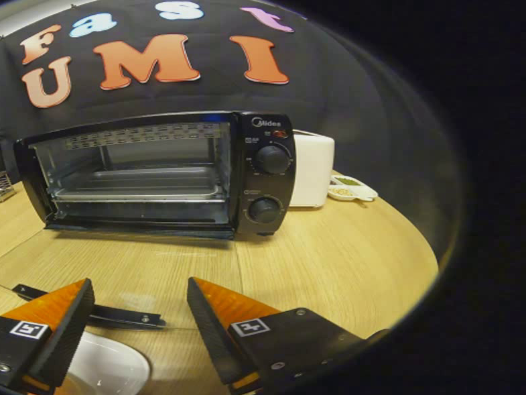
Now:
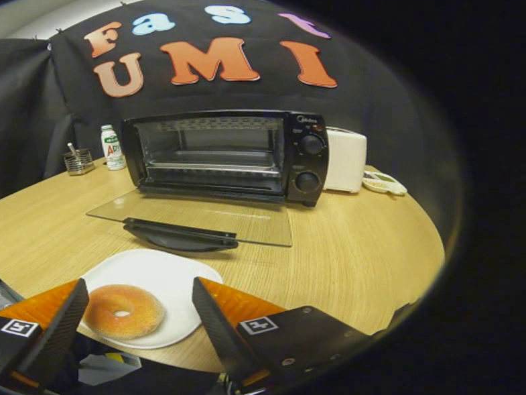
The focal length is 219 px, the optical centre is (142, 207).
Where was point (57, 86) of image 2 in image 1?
out of view
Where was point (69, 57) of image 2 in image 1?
[2, 65]
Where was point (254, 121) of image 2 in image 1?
[190, 129]
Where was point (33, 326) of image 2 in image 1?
on the gripper
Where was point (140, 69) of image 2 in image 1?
[68, 74]
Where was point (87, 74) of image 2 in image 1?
[15, 84]
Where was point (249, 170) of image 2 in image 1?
[185, 199]
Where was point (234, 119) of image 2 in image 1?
[160, 130]
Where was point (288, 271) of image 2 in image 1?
hidden
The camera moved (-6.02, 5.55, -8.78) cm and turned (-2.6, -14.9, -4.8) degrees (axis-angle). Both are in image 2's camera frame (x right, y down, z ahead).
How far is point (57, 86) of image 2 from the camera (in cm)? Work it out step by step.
Match in image 1: out of view, so can't triangulate
Depth ≈ 106.9 cm
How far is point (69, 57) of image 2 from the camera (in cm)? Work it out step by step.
Match in image 1: (2, 65)
Lens distortion: too large to triangulate
Depth ≈ 92.8 cm
